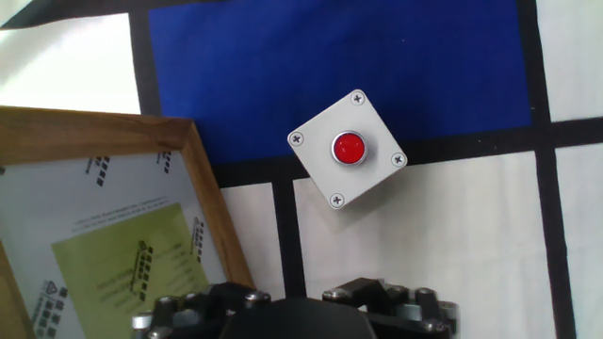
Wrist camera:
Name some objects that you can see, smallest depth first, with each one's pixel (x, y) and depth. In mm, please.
- wooden picture frame: [26, 135]; 230 mm
- white red button box: [346, 150]; 333 mm

